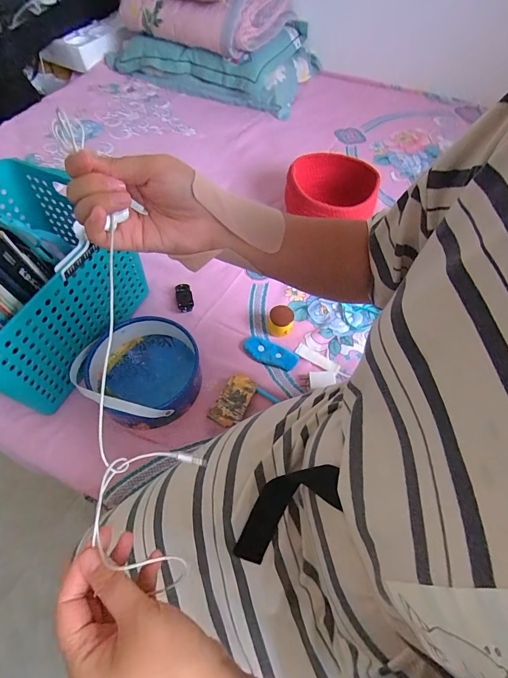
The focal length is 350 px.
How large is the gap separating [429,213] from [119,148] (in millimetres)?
995

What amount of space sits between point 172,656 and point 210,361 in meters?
0.461

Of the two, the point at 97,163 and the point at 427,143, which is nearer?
the point at 97,163

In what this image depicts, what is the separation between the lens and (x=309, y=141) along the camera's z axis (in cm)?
103.8

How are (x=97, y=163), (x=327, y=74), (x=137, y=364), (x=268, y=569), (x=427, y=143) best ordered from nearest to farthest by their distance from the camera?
(x=97, y=163) → (x=268, y=569) → (x=137, y=364) → (x=427, y=143) → (x=327, y=74)

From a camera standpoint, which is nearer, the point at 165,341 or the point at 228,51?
the point at 165,341

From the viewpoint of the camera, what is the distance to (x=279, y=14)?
1087 millimetres

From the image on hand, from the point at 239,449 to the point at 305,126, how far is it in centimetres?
101.8

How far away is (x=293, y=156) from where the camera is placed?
1007mm

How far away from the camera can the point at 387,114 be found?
1.094 meters

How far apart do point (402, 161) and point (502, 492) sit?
1034 mm

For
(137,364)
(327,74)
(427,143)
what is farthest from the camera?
(327,74)

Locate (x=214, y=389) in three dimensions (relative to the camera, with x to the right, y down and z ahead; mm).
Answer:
(-71, 89, 618)

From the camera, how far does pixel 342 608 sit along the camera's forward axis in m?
0.306

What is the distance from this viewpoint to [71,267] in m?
0.479

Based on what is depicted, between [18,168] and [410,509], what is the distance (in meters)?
0.743

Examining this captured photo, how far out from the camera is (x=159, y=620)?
21.8cm

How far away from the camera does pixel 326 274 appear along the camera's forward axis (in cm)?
37.2

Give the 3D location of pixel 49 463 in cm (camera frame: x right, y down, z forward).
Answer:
(-32.1, 19.5, 54.6)

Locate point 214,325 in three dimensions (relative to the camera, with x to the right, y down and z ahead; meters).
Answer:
(-0.077, -0.026, 0.682)

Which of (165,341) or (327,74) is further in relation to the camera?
(327,74)

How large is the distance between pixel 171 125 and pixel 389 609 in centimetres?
122.1

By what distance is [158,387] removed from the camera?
60.1cm
